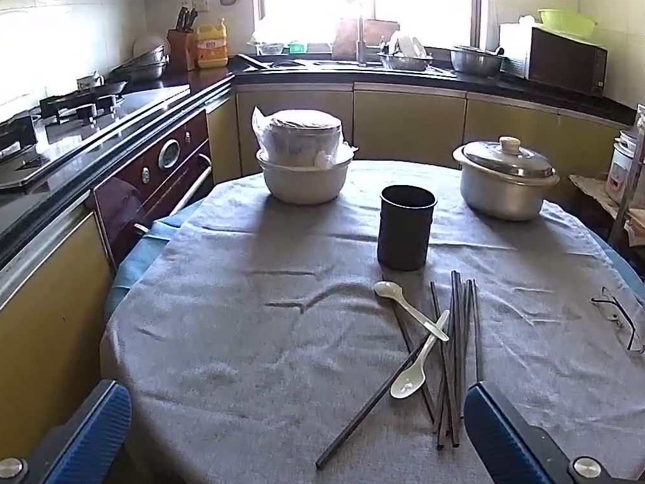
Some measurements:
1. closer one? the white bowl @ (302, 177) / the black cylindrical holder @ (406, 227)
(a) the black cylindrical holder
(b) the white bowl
(a) the black cylindrical holder
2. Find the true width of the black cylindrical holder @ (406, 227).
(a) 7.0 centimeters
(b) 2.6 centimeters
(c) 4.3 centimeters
(a) 7.0 centimeters
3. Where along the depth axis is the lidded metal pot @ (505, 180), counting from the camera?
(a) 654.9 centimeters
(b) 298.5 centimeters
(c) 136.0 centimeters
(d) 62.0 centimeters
(d) 62.0 centimeters
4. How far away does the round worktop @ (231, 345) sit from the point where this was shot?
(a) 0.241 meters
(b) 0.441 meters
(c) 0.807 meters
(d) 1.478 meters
(b) 0.441 meters
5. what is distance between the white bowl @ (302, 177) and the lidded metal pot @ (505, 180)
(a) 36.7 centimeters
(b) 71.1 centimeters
(a) 36.7 centimeters
